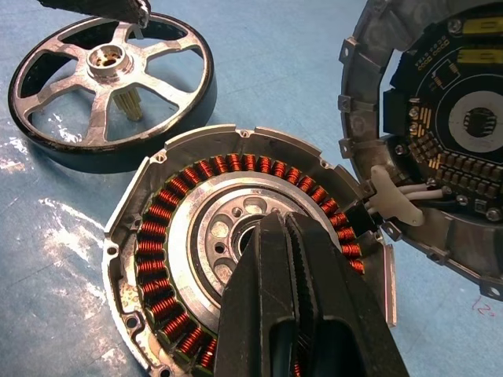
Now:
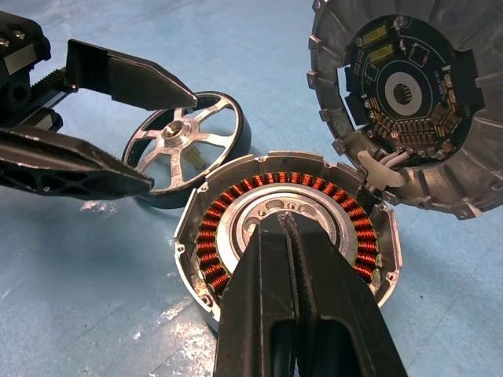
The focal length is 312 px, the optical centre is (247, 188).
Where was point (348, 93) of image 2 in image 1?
[390, 87]
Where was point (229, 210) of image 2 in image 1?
[192, 197]
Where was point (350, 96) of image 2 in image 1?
[393, 94]
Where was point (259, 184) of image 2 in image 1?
[235, 169]
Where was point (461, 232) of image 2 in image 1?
[428, 264]
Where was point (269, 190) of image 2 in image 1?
[248, 181]
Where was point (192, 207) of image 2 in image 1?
[138, 185]
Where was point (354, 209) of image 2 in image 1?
[344, 229]
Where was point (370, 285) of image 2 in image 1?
hidden
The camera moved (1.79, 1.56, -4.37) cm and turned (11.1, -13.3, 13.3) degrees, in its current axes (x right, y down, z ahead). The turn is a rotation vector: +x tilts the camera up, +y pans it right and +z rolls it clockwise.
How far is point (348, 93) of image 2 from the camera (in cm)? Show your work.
In image 1: (390, 87)
Lens distortion: small
Without the rotation = (390, 87) rotated by (-11.1, 13.3, -13.3) degrees = (454, 101)
Disparity in x = 454 − 348 = 106 px
Pixels from centre = 454 − 247 = 207 px
Depth = (focal length × move right − pixels from centre × move ahead) / disparity = (312 × 1.79 − 207 × (-4.37)) / 106 = (558.48 − (-904.59)) / 106 = 1463.07 / 106 = 13.8 cm
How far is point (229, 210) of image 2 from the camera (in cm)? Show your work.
In image 1: (192, 197)
Lens distortion: small
Without the rotation = (192, 197) rotated by (-11.1, 13.3, -13.3) degrees = (275, 262)
Disparity in y = 262 − 210 = 52 px
Pixels from centre = 262 − 188 = 74 px
Depth = (focal length × move down − pixels from centre × move ahead) / disparity = (312 × 1.56 − 74 × (-4.37)) / 52 = (486.72 − (-323.38)) / 52 = 810.1 / 52 = 15.6 cm
